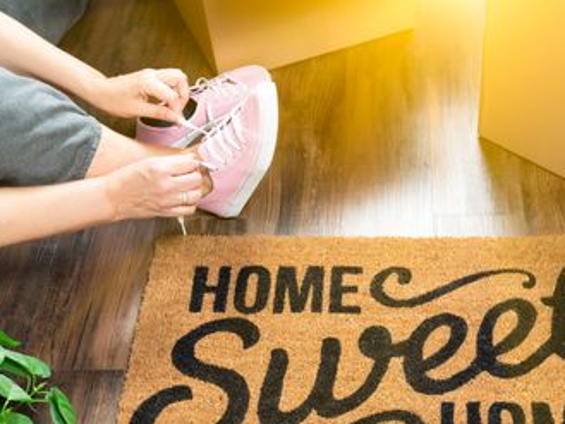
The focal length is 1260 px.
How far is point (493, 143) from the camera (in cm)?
204.3
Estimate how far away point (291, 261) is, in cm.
186.7
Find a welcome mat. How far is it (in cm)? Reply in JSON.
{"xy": [394, 376], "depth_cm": 174.0}
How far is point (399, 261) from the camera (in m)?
1.866
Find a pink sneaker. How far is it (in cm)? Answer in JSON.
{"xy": [241, 151], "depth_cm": 186.9}
